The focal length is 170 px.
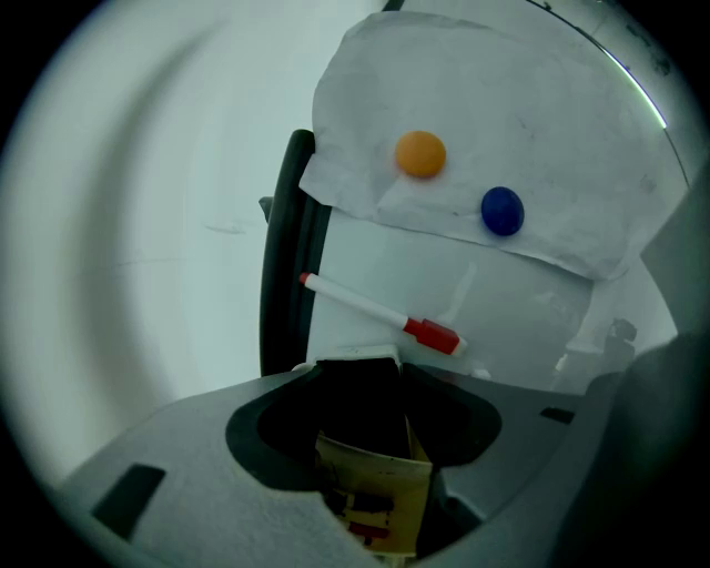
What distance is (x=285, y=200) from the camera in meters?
0.10

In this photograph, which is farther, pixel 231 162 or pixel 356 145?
pixel 231 162

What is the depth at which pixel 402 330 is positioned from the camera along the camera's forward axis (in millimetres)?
107

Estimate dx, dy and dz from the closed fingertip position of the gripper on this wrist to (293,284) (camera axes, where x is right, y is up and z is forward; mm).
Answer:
(-52, 53, 2)

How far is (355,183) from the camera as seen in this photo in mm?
91

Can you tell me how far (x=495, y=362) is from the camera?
0.10 m

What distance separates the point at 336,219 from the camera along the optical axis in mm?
103

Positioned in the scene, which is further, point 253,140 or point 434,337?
point 253,140

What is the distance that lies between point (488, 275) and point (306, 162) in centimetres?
13.6

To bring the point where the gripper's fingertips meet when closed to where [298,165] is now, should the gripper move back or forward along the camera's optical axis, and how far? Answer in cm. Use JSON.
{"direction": "back", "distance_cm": 1.9}

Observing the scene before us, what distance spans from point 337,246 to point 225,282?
0.31 metres

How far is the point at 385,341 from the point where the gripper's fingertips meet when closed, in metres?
0.02

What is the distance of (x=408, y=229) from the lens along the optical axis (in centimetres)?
9.5

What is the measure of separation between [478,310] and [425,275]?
0.143 ft

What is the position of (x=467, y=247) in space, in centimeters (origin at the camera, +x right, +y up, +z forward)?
(6.7, 2.1, 9.0)

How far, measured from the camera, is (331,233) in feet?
0.35

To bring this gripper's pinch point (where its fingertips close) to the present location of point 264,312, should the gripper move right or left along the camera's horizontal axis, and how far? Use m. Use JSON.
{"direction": "left", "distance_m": 0.075}

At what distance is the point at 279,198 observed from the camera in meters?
0.09

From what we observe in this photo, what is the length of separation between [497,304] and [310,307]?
12.9cm

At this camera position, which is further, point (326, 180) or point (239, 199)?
point (239, 199)

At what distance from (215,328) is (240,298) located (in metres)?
0.12

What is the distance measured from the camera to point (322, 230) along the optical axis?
0.11 m

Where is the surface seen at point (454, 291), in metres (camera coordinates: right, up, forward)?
(0.060, -0.005, 0.096)

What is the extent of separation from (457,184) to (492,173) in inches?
1.01

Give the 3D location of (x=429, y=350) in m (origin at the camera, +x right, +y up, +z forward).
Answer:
(0.049, -0.046, 0.105)
